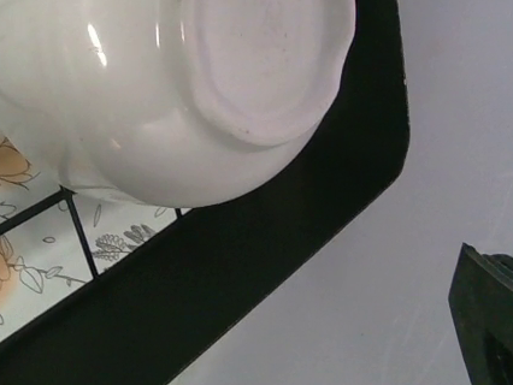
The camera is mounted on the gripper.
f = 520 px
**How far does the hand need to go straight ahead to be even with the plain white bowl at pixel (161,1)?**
approx. 1.3 in

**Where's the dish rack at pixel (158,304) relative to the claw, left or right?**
left

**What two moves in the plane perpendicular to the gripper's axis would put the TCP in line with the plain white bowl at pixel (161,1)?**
left by 0.3 in, then up by 1.9 in

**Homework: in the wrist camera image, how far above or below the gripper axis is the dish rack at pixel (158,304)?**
down by 2.2 in

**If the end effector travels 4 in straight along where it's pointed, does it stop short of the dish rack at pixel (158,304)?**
nope

